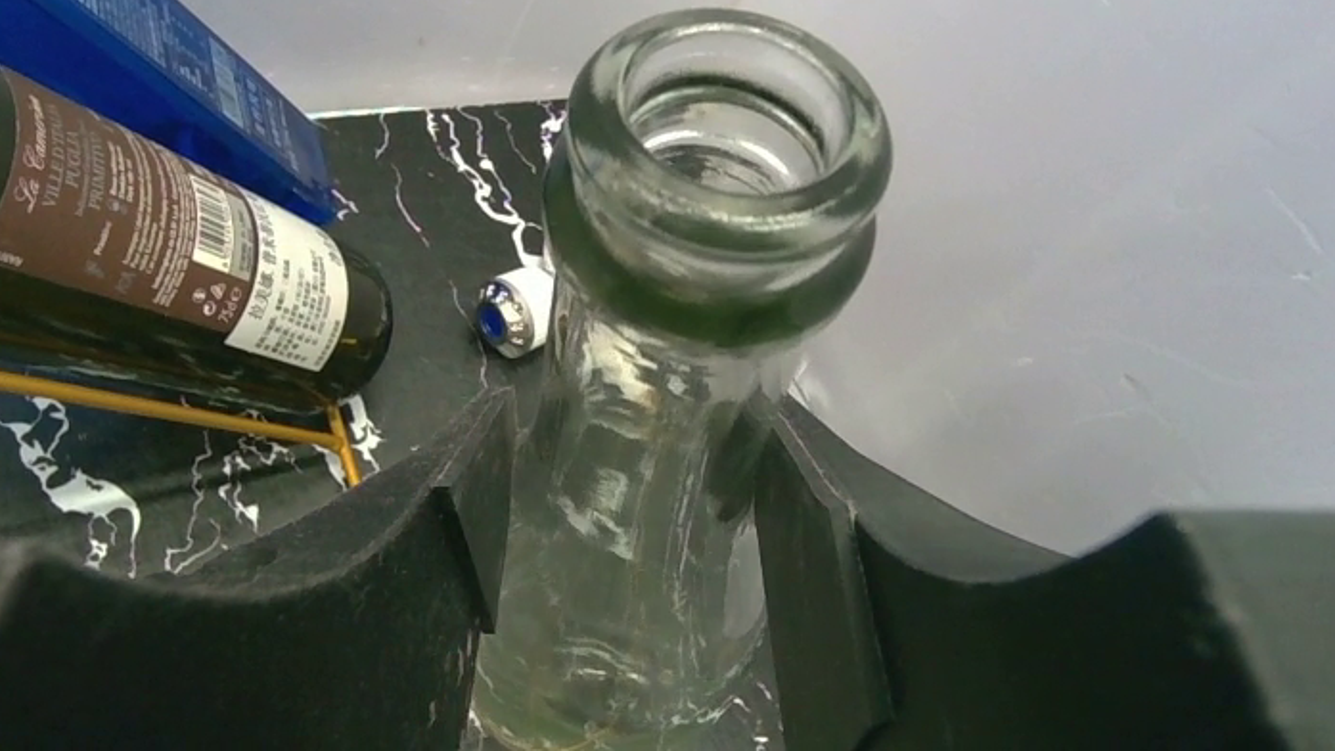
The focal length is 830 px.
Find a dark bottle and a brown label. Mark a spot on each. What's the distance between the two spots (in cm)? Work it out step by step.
Dark bottle: at (45, 244), depth ~ 20.1 cm
Brown label: at (117, 223), depth ~ 21.7 cm
Offset across the image ~ 1.0 cm
Depth offset = 21.7 - 20.1 = 1.6 cm
Total distance = sqrt(offset across the image**2 + depth offset**2) = sqrt(1.0**2 + 1.6**2) = 1.9 cm
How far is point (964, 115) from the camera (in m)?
0.376
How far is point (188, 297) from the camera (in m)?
0.241
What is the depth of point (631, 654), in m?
0.149
